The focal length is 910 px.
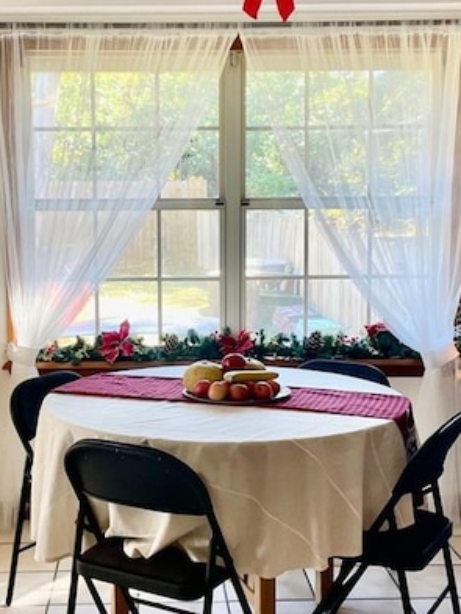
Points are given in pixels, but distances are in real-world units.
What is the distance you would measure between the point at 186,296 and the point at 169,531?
1807 mm

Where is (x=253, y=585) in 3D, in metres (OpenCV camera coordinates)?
(0.09, 1.05, 3.48)

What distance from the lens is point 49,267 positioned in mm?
4015

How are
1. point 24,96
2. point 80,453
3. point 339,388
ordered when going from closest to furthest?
1. point 80,453
2. point 339,388
3. point 24,96

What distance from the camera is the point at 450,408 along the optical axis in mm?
4203

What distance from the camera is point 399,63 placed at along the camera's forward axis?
13.3ft

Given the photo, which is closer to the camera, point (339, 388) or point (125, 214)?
point (339, 388)

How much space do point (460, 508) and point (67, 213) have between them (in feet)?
7.27

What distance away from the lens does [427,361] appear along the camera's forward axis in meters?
4.18

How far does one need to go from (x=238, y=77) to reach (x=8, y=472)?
2.07m

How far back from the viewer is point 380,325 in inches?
168

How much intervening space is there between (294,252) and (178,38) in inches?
43.4

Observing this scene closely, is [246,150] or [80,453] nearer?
[80,453]

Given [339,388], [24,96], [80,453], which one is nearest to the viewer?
[80,453]

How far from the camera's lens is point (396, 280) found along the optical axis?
13.6 ft

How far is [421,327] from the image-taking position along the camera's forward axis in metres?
4.17

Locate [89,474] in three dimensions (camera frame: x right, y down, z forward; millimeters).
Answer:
(-396, 470, 2549)

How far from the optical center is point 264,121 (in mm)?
4181

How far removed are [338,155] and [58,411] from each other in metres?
1.85

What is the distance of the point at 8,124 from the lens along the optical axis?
3941 mm

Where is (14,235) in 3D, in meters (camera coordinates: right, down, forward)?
(-0.95, -0.32, 3.97)

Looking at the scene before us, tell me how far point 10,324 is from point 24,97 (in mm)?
1008
